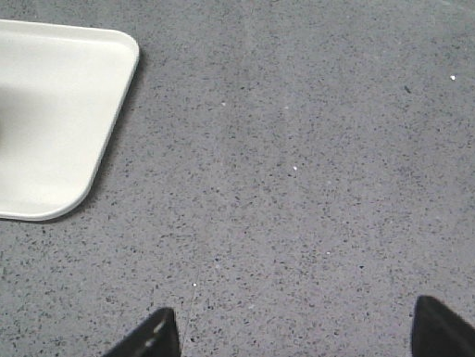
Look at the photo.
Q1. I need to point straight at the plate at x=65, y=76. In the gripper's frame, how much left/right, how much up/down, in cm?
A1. The gripper should go 21.6 cm to the left and 3.9 cm up.

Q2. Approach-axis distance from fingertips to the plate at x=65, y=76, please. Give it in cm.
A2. Around 34.5 cm to go.

